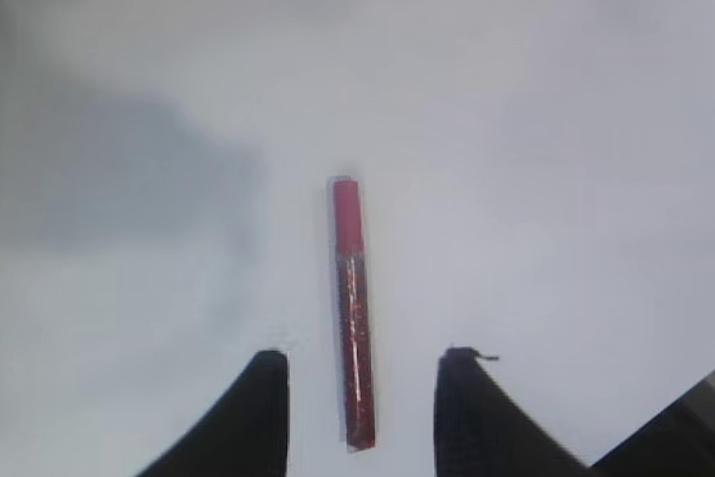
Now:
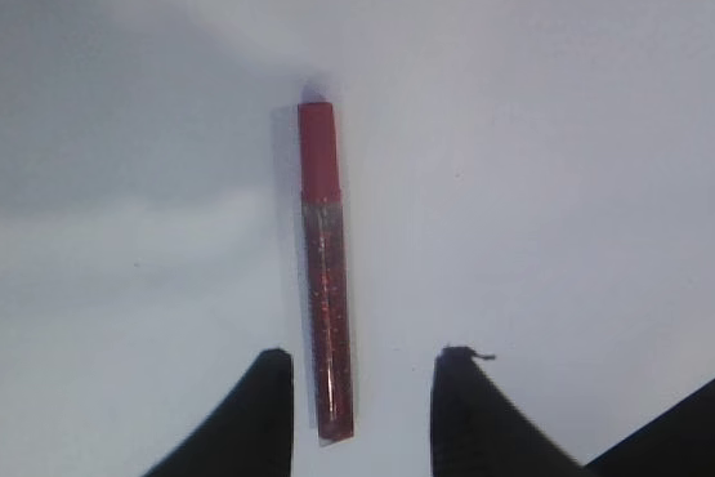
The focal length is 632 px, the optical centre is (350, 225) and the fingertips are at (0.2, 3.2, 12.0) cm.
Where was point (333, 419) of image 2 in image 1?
[358, 428]
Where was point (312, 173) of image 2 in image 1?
[341, 231]
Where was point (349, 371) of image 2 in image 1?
[371, 386]
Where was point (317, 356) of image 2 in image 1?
[345, 373]
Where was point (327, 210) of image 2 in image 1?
[354, 259]
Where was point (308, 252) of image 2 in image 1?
[340, 290]
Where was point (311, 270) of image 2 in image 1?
[341, 304]
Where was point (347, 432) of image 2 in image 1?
[370, 439]
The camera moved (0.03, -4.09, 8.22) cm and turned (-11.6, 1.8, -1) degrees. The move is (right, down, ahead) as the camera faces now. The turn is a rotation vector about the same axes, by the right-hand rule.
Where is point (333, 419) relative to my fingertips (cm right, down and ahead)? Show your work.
Same point in image 1: (358, 428)
Lens distortion: small
Corrected for the turn = (358, 428) rotated by (11.6, -1.8, 1) degrees = (336, 294)
Disparity in y = 294 - 419 = -125 px
Pixels from centre = 294 - 225 = 69 px
Depth = (focal length × move down - pixels from centre × move ahead) / disparity = (632 × (-4.09) - 69 × 8.22) / (-125) = (-2584.88 - 567.18) / (-125) = -3152.06 / (-125) = 25.2 cm
Right of the camera = (x - centre x) × depth / focal length = (333 - 350) × 25.2 / 632 = -0.7 cm
Down from the camera = (y - centre y) × depth / focal length = (419 - 225) × 25.2 / 632 = 7.7 cm
From the fingertips = (right, down, depth) - fingertips = (-0.7, 7.7, 25.2) - (0.2, 3.2, 12.0) = (-0.9, 4.5, 13.2) cm
Between the fingers? no
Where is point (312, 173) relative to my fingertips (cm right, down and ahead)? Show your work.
Same point in image 1: (341, 231)
Lens distortion: small
Corrected for the turn = (341, 231) rotated by (11.6, -1.8, 1) degrees = (322, 101)
Disparity in y = 101 - 173 = -72 px
Pixels from centre = 101 - 225 = -124 px
Depth = (focal length × move down - pixels from centre × move ahead) / disparity = (632 × (-4.09) - (-124) × 8.22) / (-72) = (-2584.88 - (-1019.28)) / (-72) = -1565.6 / (-72) = 21.7 cm
Right of the camera = (x - centre x) × depth / focal length = (312 - 350) × 21.7 / 632 = -1.3 cm
Down from the camera = (y - centre y) × depth / focal length = (173 - 225) × 21.7 / 632 = -1.8 cm
From the fingertips = (right, down, depth) - fingertips = (-1.3, -1.8, 21.7) - (0.2, 3.2, 12.0) = (-1.5, -5.0, 9.7) cm
Between the fingers? no
